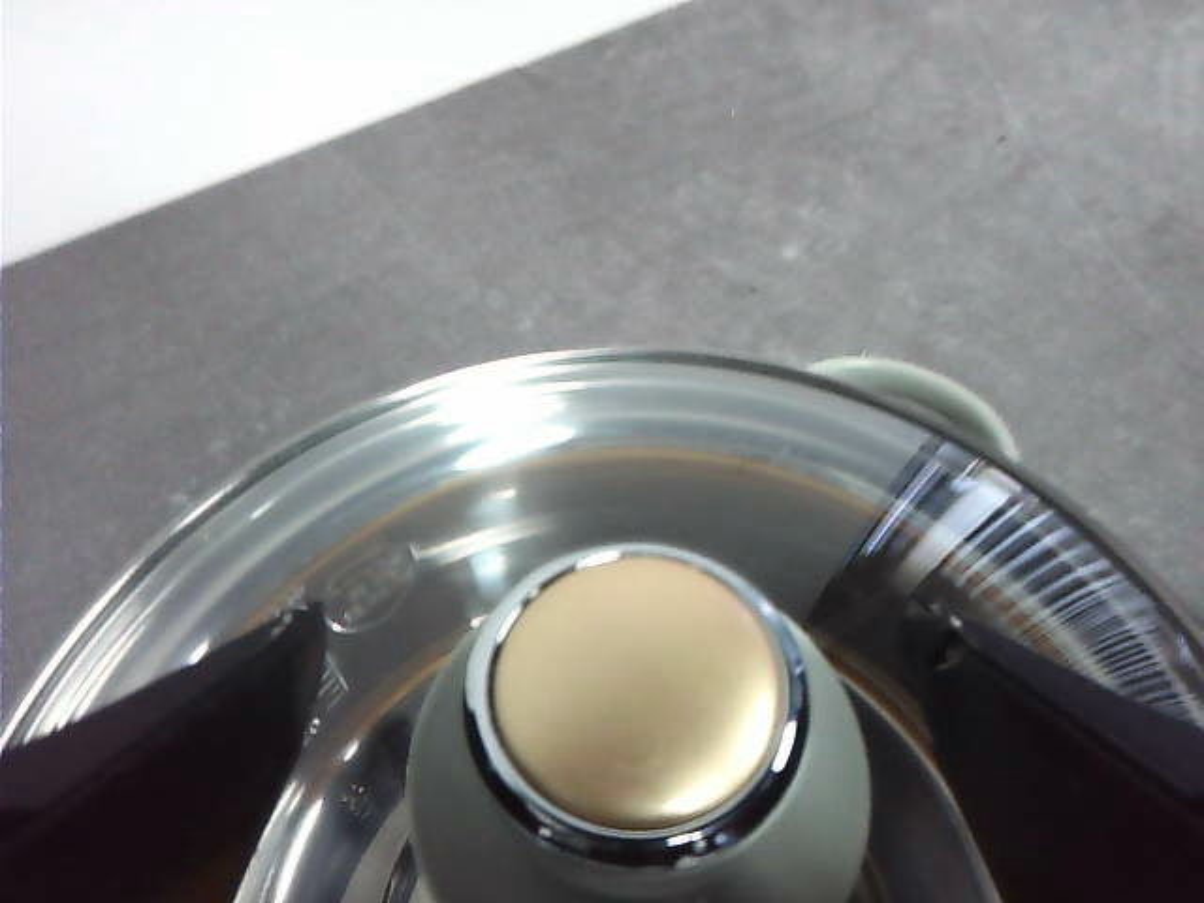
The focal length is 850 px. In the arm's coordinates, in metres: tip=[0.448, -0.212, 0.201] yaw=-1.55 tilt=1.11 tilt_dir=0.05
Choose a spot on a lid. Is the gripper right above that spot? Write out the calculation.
Lid: at (411, 508)
Going straight down, the gripper lands at: (615, 625)
Gap right in the image ≈ -0.053 m
Gap up in the image ≈ 0.062 m
Image right, in the arm's axes = (cos(yaw), sin(yaw)) = (cos(-1.55), sin(-1.55)) = (0.021, -1.000)
Image up, in the arm's axes = (-sin(yaw), cos(yaw)) = (1.000, 0.021)
Move = gap right × image right + gap up × image up = -0.053 × (0.021, -1.000) + 0.062 × (1.000, 0.021) = (0.061, 0.054) m
Target = tip + move = (0.448, -0.212) + (0.061, 0.054) = (0.509, -0.158) m
Length of the move = √(0.061² + 0.054²) = 0.081 m
Lined up (within 0.02 m)? 0.081 ≥ 0.02, so no
